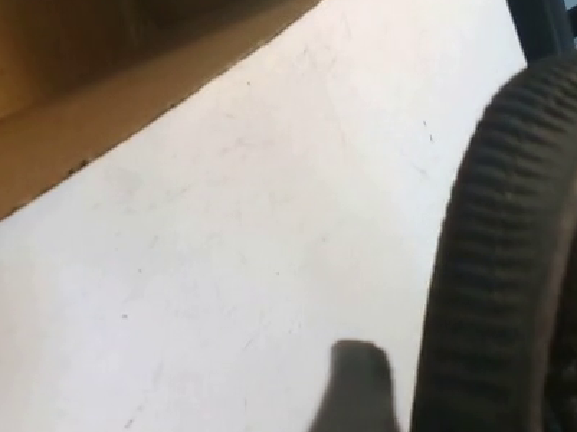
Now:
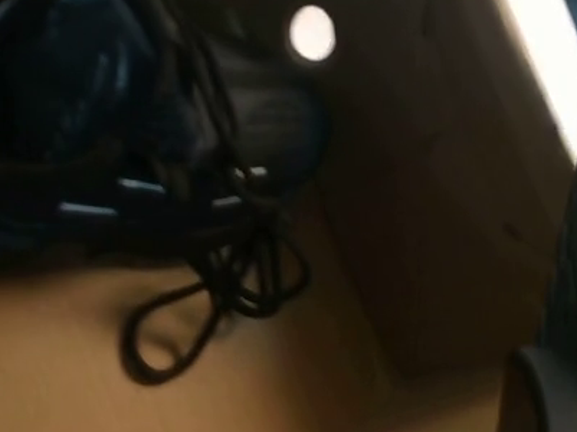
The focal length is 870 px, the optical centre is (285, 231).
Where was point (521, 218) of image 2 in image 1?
out of view
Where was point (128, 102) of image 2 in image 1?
out of view
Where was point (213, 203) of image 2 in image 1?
out of view
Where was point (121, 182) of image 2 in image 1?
out of view
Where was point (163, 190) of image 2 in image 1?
out of view
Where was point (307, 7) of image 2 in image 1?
out of view
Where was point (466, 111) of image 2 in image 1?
out of view
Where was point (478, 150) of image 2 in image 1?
out of view
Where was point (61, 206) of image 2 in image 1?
out of view
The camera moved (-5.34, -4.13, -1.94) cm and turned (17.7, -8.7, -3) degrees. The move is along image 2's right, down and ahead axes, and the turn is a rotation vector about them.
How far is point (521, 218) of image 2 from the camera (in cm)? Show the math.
In image 1: out of view, so can't triangulate
Estimated depth: about 37.1 cm
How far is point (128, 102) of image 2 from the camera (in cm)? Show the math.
In image 1: out of view, so can't triangulate
Estimated depth: about 24.8 cm
